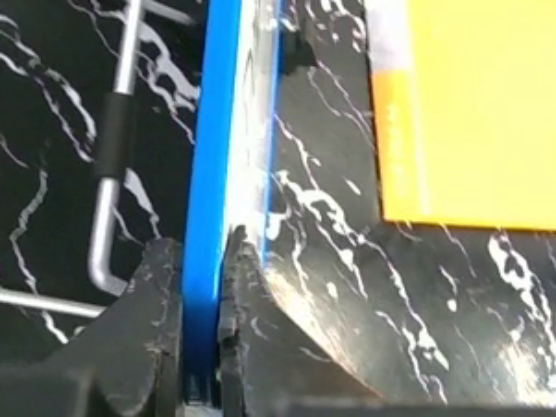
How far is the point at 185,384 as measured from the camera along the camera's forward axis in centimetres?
10.5

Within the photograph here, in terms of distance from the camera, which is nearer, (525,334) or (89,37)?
(89,37)

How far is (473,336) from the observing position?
43.9cm

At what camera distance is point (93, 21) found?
324 millimetres

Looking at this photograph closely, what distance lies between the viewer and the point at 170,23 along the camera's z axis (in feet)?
1.144

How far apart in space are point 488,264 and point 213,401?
378 millimetres

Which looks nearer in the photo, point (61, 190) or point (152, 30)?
point (61, 190)

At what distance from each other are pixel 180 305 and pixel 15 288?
0.193 meters

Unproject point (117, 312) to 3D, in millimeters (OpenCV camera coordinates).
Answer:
(-24, 15, 105)

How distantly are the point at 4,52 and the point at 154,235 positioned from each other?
103 mm

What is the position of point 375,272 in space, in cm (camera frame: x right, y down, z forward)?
(5.3, 3.4, 40.2)

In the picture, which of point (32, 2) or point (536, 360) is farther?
point (536, 360)

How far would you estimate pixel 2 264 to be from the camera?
0.926ft

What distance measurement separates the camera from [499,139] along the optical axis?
1.499ft

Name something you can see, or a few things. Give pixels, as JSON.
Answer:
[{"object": "wire stand", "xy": [115, 137]}]

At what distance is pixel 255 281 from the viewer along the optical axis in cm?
12.5

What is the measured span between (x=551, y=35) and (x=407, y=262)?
0.692ft

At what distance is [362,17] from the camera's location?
431mm
